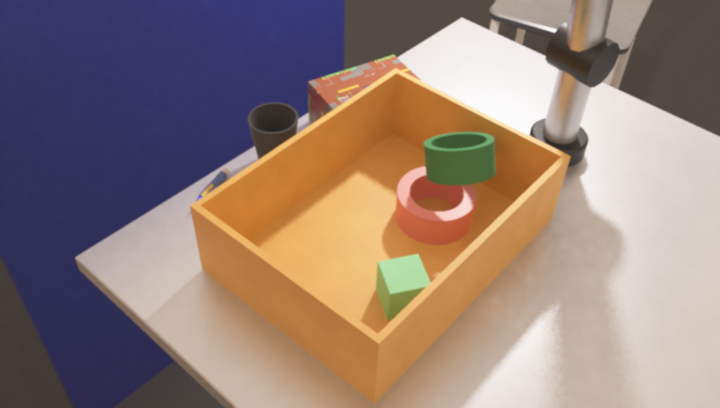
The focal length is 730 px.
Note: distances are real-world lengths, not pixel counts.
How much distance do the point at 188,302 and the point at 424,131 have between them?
0.442m

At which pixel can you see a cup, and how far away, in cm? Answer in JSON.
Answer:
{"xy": [272, 122], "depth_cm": 111.6}

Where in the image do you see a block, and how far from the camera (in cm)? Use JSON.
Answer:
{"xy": [400, 283], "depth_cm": 89.7}

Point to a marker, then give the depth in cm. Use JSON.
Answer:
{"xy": [215, 183], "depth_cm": 108.1}

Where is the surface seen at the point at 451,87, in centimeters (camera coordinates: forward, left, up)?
(128.7, -16.0, 20.5)

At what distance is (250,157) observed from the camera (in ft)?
3.742

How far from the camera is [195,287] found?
0.956 m

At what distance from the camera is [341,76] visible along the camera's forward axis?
1.164 meters

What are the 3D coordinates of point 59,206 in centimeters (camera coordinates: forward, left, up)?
(135.3, 55.3, -0.5)

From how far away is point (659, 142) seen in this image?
1.194 metres

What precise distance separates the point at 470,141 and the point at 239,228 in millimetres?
344

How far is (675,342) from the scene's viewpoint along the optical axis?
91.5 centimetres

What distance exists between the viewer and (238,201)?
3.122 ft

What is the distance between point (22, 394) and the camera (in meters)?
1.810

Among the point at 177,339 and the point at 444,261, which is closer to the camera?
the point at 177,339

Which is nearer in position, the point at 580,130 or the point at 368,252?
the point at 368,252

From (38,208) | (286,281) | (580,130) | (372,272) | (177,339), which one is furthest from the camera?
(38,208)

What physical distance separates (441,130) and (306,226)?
25.5 cm

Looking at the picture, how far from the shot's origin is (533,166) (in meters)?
1.020

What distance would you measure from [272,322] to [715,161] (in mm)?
749
